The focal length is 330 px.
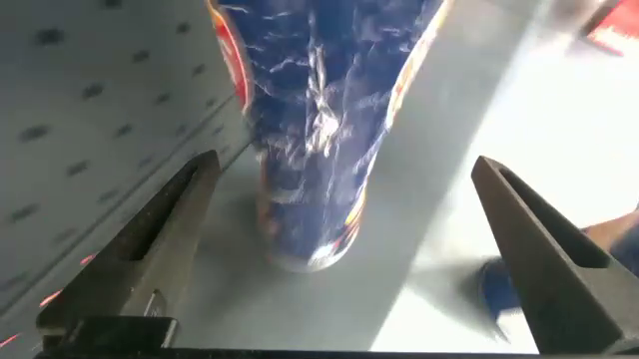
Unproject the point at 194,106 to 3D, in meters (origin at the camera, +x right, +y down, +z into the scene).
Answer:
(-0.070, -0.043, 0.182)

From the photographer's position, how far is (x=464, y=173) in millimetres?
262

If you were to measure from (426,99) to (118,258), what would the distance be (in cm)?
28.2

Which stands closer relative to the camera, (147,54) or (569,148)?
(147,54)

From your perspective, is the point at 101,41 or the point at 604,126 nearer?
the point at 101,41

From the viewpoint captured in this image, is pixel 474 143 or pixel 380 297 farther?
pixel 474 143

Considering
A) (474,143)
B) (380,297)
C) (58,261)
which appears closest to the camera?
(58,261)

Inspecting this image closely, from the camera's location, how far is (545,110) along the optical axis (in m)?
0.309

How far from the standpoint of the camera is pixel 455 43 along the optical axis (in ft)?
1.133

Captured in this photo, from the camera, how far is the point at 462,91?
1.016 feet

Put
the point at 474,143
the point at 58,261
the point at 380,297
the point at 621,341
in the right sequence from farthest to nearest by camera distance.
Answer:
the point at 474,143
the point at 380,297
the point at 58,261
the point at 621,341

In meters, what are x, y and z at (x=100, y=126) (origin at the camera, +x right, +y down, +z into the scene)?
(-0.092, -0.024, 0.136)

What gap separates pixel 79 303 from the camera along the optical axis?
0.068 meters

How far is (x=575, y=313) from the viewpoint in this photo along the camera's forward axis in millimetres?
76

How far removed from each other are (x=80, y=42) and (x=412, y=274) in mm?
209

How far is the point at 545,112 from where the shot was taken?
0.308 m

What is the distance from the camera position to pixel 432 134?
10.98 inches

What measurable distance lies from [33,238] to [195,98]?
0.098 m

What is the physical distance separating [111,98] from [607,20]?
487 millimetres

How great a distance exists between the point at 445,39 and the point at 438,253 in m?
0.242

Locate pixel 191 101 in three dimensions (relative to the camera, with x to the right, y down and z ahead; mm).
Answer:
(-70, -45, 177)

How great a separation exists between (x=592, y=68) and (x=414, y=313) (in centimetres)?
34.6

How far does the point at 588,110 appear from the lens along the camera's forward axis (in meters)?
0.317
